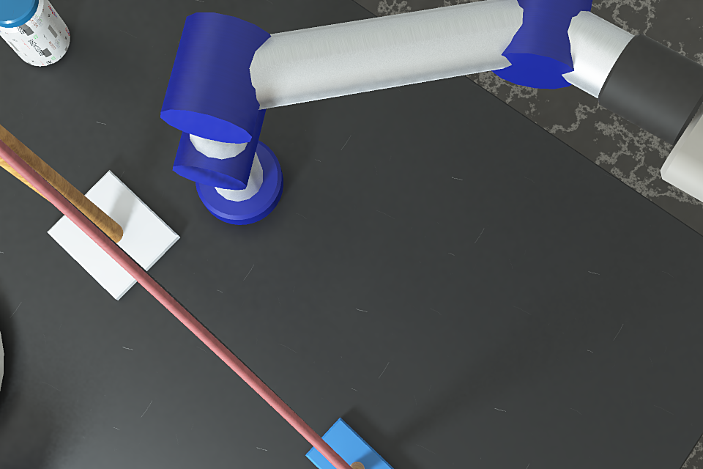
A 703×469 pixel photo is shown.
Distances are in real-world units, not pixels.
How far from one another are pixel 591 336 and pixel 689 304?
0.115 m

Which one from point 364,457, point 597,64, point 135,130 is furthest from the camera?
point 135,130

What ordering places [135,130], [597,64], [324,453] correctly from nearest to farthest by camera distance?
[597,64]
[324,453]
[135,130]

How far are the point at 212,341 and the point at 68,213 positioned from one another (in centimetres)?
15.9

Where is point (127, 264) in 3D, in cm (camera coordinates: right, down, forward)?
(-17.8, 2.4, 79.7)

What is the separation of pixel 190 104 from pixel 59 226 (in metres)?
0.433

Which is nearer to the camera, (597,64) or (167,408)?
(597,64)

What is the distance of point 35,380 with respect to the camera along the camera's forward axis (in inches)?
42.86

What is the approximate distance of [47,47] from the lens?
1113 millimetres

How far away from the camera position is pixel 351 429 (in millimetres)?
1061

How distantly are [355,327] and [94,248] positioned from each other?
11.80 inches

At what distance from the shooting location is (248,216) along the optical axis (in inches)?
42.83

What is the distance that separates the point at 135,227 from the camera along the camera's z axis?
3.625 ft

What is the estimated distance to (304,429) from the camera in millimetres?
847

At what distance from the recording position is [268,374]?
108.8 cm

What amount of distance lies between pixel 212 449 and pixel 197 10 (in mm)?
502

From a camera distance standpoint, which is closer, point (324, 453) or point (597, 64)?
point (597, 64)

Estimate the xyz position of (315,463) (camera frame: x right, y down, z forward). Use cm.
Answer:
(-3.7, 24.1, 105.5)

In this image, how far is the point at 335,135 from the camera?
44.81 inches

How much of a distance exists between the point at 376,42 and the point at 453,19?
0.065 meters

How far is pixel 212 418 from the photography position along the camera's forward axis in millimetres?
1079

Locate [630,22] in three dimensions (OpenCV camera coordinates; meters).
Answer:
(0.523, -0.397, 1.871)
